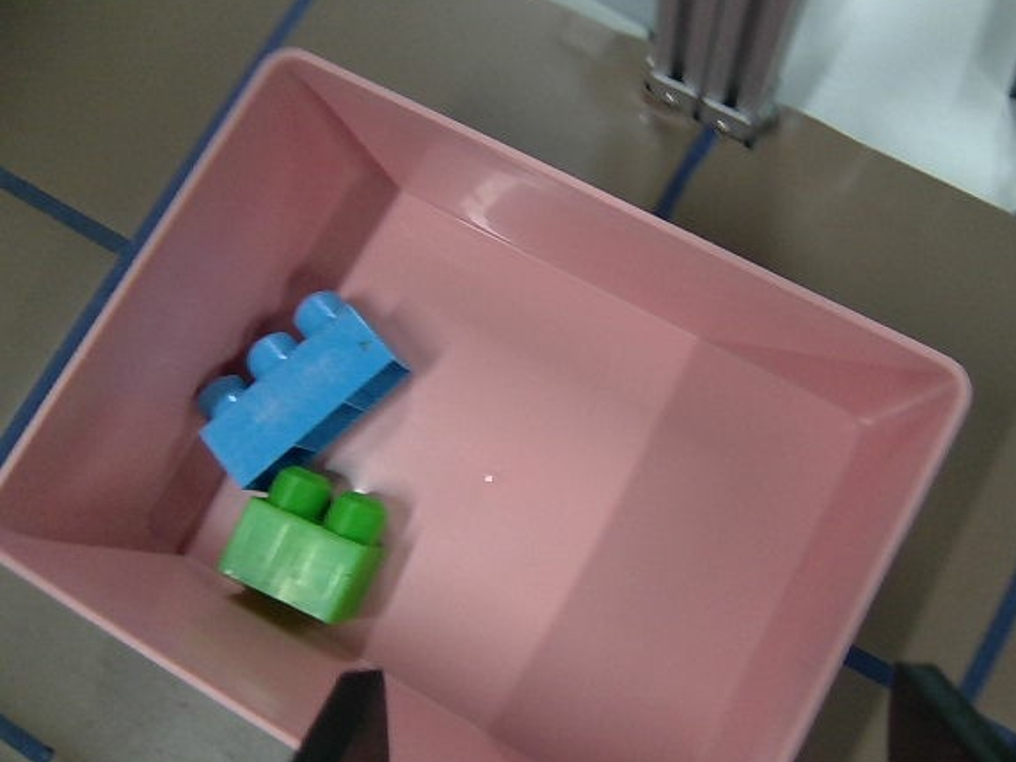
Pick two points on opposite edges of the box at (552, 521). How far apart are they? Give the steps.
True size ≈ 32.1 cm
Opposite edges: (114, 302), (840, 665)
Size in pixels = √((840 - 114)² + (665 - 302)²) = 812 px
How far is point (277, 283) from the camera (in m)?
0.434
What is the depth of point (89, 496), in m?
0.378
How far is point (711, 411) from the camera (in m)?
0.412
